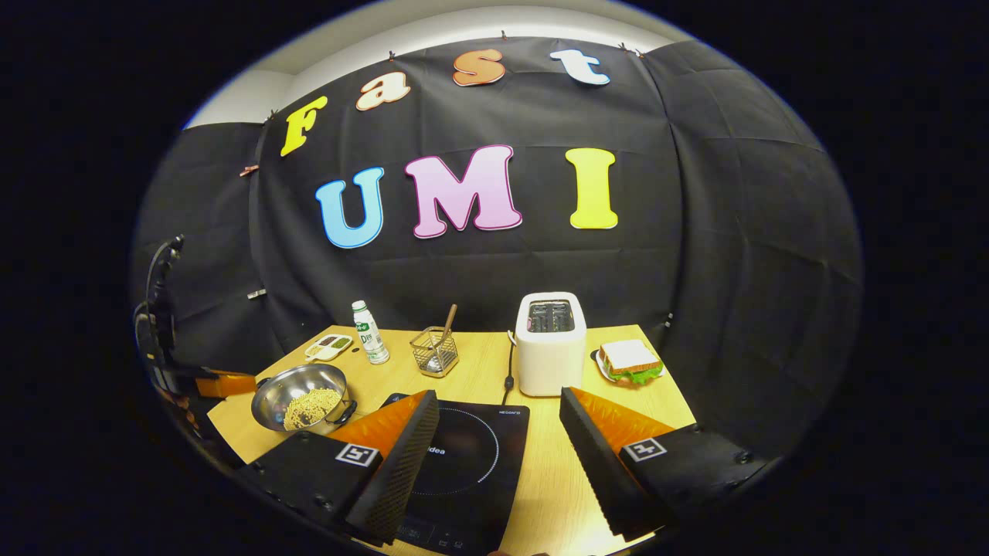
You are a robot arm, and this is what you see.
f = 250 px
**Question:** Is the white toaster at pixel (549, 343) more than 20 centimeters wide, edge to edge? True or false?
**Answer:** False

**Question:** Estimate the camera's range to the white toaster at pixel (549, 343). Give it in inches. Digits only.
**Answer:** 14.5

